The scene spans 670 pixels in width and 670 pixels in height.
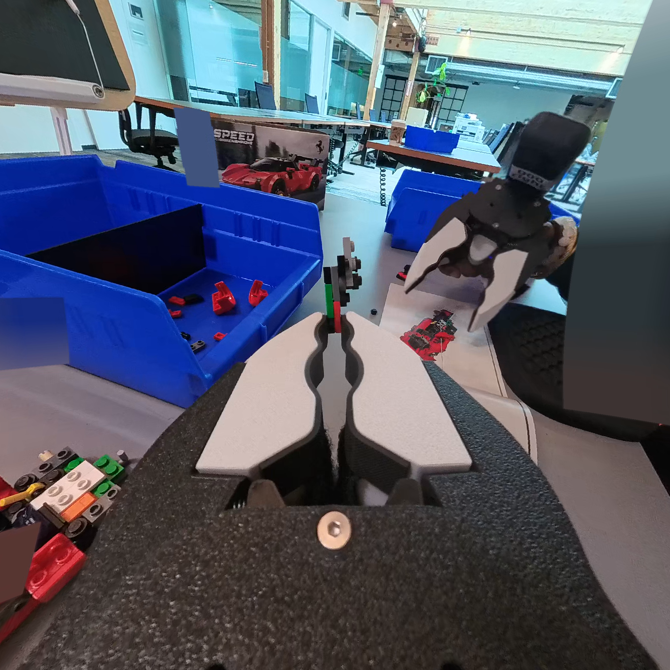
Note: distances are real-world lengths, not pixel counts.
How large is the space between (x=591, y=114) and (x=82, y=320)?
306.23 inches

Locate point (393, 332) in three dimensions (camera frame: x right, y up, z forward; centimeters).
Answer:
(6.3, 0.3, 30.5)

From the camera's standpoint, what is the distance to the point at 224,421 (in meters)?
0.075

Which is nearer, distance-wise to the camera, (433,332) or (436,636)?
(436,636)

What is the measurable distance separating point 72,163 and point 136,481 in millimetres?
406

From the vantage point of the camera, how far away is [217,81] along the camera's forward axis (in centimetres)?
448.7

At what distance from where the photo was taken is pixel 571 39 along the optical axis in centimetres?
467.7

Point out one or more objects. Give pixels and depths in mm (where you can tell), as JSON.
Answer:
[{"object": "booklet", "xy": [435, 326], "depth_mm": 323}, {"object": "blue bin", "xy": [144, 337], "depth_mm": 148}, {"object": "half-built model", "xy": [54, 507]}, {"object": "bench", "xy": [90, 406], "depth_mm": 191}]

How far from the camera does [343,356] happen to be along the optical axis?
10.39 inches

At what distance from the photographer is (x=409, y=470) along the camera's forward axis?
6.4cm

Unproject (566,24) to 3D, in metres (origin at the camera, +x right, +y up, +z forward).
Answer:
(3.752, 5.016, 4.548)

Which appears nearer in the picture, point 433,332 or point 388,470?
point 388,470

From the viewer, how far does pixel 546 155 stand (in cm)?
21.4

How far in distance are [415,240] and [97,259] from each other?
0.441 meters

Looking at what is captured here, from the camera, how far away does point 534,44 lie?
4873 mm

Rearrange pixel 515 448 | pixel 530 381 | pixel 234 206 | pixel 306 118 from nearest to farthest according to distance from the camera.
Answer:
pixel 515 448
pixel 530 381
pixel 234 206
pixel 306 118

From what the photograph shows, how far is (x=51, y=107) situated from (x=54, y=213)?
0.130 meters

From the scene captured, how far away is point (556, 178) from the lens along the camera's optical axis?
235 millimetres
